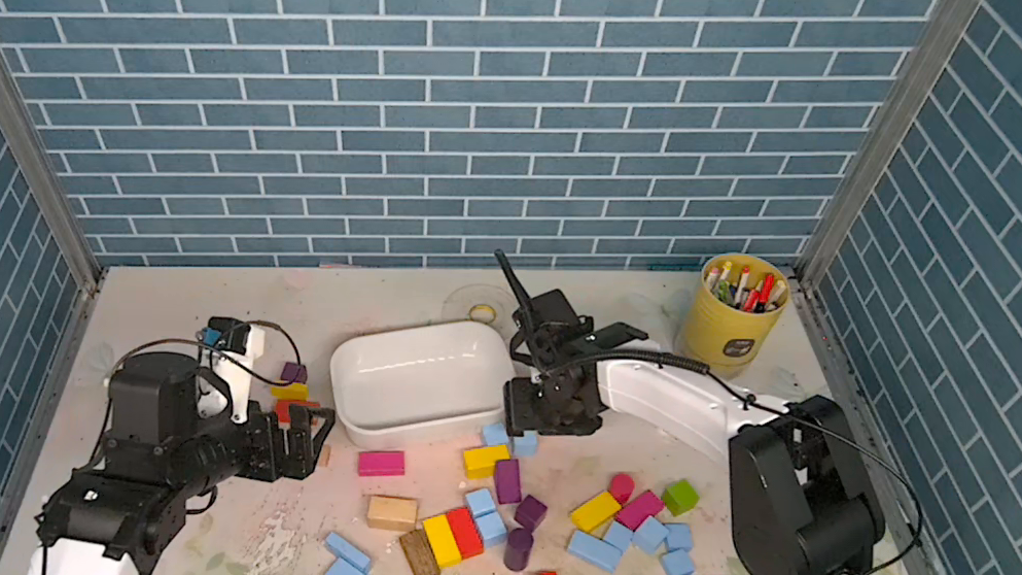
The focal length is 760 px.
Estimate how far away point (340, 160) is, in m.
1.107
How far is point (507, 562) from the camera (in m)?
0.921
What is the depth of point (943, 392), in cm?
97.0
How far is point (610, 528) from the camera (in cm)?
94.1
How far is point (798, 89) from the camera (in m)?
1.021
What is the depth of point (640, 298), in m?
1.216
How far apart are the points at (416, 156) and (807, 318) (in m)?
0.682
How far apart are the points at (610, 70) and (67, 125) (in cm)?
74.9
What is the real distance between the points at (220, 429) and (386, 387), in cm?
44.3
